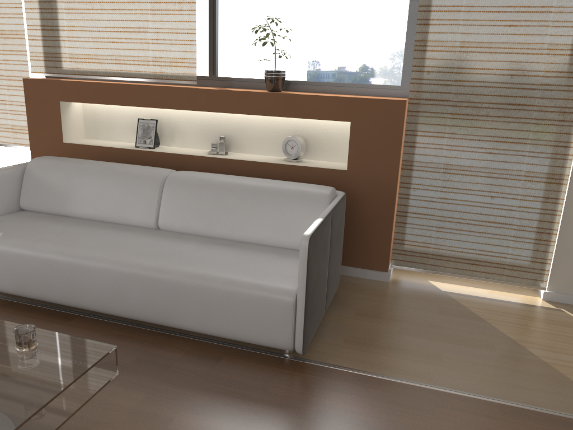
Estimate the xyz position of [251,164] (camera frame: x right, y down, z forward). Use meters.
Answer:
(-0.24, -0.35, 3.45)

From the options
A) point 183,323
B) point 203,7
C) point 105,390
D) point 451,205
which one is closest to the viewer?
point 105,390

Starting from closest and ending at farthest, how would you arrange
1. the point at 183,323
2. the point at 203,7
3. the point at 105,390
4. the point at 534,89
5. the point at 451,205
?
the point at 105,390 → the point at 183,323 → the point at 534,89 → the point at 451,205 → the point at 203,7

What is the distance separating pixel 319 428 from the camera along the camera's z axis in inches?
77.5

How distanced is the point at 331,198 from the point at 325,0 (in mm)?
1455

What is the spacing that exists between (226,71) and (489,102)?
1.85m

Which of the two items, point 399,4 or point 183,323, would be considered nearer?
point 183,323

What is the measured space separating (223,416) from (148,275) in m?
0.82

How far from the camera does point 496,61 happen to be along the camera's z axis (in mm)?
2910

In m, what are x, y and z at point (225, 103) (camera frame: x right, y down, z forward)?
(-0.41, -0.76, 3.39)

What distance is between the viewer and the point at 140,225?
3.10m

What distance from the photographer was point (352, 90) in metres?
3.42

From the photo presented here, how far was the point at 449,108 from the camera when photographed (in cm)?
305

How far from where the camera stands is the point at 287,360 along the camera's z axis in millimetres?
2408

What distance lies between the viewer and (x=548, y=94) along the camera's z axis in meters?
2.88

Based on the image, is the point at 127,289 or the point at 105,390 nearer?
the point at 105,390

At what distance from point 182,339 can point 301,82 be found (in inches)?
77.2

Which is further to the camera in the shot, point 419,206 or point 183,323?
point 419,206

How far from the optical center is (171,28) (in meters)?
3.45

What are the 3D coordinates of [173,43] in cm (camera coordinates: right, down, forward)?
(-79, -120, 348)

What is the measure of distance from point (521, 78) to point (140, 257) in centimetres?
238

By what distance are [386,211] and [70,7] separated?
2.72 m

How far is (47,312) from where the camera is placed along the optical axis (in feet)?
9.07
